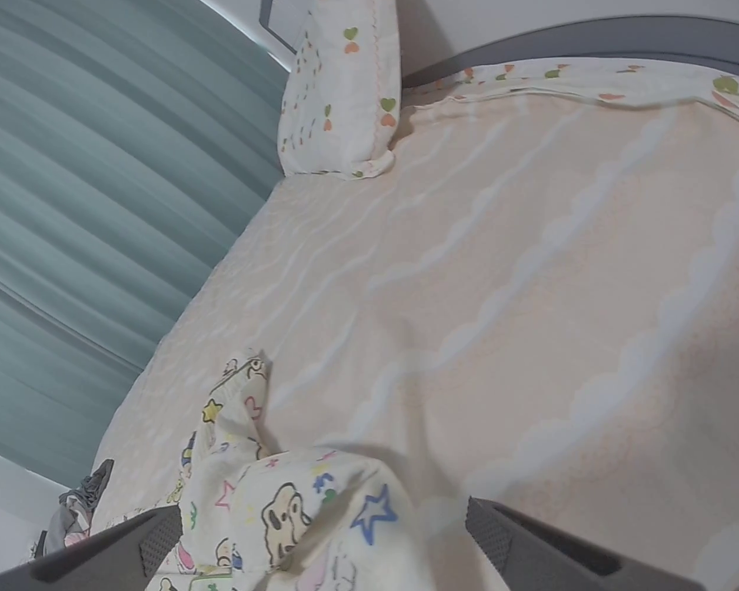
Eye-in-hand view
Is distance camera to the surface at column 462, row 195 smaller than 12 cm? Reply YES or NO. NO.
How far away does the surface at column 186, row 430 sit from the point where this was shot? 33 cm.
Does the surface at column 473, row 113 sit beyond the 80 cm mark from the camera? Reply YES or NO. NO.
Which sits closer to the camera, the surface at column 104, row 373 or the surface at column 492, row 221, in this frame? The surface at column 492, row 221.
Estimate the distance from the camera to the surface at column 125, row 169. 104 cm.
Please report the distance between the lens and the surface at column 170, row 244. 124 cm.
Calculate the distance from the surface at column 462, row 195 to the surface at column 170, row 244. 141 cm.
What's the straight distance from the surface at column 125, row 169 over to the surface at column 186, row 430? 131 cm.
